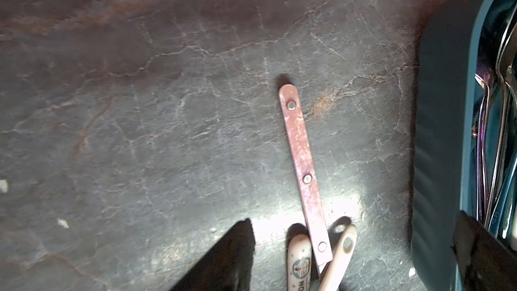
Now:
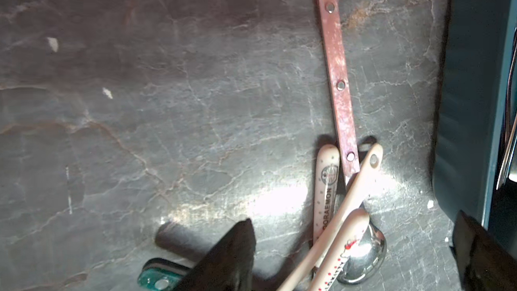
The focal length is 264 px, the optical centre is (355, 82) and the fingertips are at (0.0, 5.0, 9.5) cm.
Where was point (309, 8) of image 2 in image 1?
[271, 104]
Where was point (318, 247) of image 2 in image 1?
out of view
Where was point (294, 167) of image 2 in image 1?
[265, 261]
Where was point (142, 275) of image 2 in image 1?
out of view
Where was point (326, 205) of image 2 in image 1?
out of view
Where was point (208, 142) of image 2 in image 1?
[173, 252]
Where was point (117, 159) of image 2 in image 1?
[75, 287]
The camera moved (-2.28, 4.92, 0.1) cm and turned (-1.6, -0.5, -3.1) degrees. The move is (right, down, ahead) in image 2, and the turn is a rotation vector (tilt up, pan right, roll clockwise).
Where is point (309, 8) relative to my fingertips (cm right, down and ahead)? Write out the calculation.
In image 1: (271, 104)
Lens distortion: small
Corrected for the turn = (271, 104) rotated by (1.6, 0.5, 3.1) degrees = (273, 92)
Disparity in y = 92 − 8 = 84 px
Pixels from centre = 92 − 82 = 10 px
Depth = (focal length × move down − pixels from centre × move ahead) / disparity = (264 × 4.92 − 10 × 0.1) / 84 = (1298.88 − 1) / 84 = 1297.88 / 84 = 15.5 cm
Right of the camera ≈ -2.7 cm
Down from the camera ≈ -4.1 cm
Offset = (right, down, depth) − fingertips = (-2.7, -4.1, 15.5) − (0.0, 5.0, 9.5) = (-2.7, -9.1, 6.0) cm
Between the fingers? no
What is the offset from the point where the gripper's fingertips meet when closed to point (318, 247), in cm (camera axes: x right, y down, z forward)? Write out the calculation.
In image 1: out of view, so can't triangulate
Estimated depth ≈ 17.5 cm
Right of the camera ≈ -2.5 cm
Down from the camera ≈ 10.3 cm
Offset = (right, down, depth) − fingertips = (-2.5, 10.3, 17.5) − (0.0, 5.0, 9.5) = (-2.5, 5.3, 8.0) cm
Between the fingers? no
